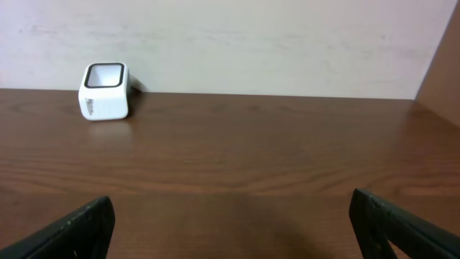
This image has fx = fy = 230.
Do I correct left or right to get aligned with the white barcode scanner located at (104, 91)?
Left.

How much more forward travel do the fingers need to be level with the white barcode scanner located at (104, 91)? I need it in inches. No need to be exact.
14 in.

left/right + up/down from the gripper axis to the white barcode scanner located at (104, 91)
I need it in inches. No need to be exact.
Left by 10 in, down by 2 in.

